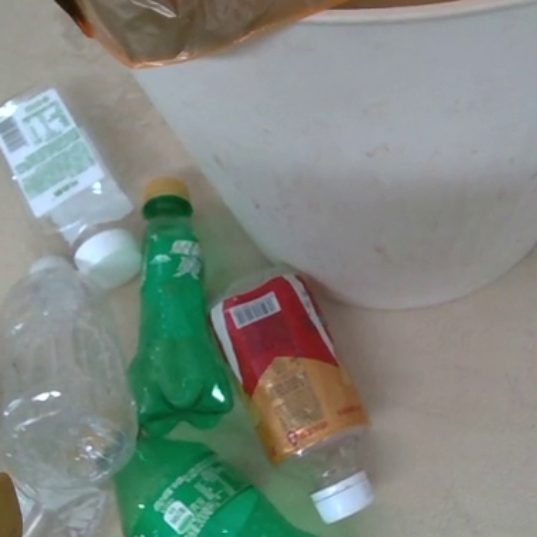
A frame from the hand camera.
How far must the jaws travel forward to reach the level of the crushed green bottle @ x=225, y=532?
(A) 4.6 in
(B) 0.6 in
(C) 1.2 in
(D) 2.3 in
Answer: (A) 4.6 in
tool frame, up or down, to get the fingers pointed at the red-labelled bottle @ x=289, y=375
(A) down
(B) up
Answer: (A) down
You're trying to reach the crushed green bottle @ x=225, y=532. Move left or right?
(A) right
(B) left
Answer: (B) left
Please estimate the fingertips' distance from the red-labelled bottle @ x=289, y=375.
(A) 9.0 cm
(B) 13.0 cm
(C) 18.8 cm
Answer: (C) 18.8 cm
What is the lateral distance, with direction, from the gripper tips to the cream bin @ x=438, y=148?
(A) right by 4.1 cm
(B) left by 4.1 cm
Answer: (A) right by 4.1 cm
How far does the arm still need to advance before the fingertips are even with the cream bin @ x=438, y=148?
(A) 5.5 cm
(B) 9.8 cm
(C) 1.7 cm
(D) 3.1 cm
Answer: (B) 9.8 cm
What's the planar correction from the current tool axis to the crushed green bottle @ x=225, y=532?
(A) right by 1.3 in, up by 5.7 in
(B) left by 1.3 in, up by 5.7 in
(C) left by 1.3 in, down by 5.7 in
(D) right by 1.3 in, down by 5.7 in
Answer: (C) left by 1.3 in, down by 5.7 in
